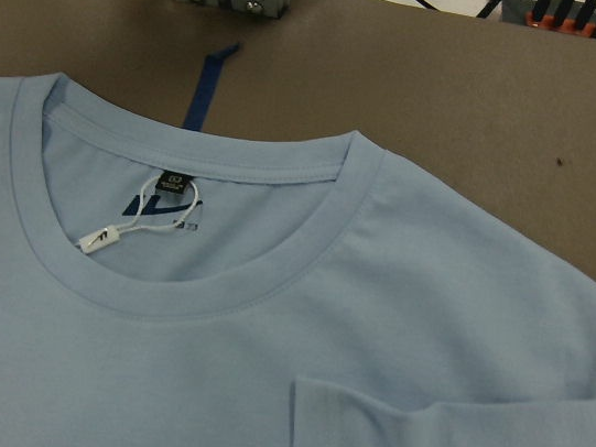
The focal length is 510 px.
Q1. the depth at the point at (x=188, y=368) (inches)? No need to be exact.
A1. 9 inches

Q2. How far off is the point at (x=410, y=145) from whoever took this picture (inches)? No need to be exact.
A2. 10 inches

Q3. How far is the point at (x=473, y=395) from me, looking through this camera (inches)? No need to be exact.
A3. 9 inches

